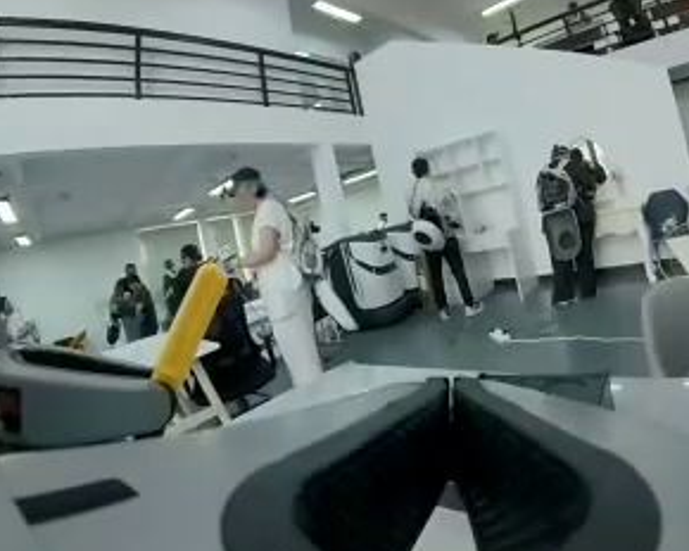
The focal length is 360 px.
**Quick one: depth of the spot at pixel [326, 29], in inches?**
Roughly 226.1 in.

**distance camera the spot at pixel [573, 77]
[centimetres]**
Maybe 281.0 cm.

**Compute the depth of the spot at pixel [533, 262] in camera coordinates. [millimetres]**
It's roughly 3750 mm from the lens.

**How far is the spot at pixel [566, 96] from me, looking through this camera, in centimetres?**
That's 292.4 cm.

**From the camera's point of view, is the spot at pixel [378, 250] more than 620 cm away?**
no

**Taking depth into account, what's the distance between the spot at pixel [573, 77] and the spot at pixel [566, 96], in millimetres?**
Around 225 mm, point to point.

